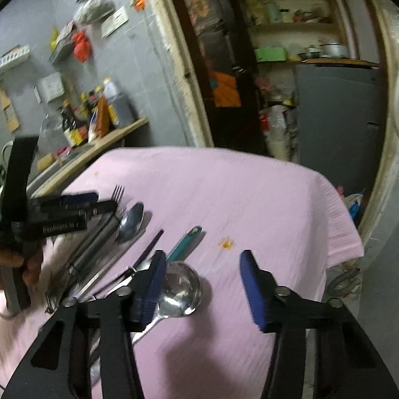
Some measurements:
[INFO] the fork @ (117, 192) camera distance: 27.3 cm
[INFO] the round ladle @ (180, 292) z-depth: 11.8 cm
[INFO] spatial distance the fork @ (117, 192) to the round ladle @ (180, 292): 20.6 cm
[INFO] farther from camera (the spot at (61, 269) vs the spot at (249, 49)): the spot at (249, 49)
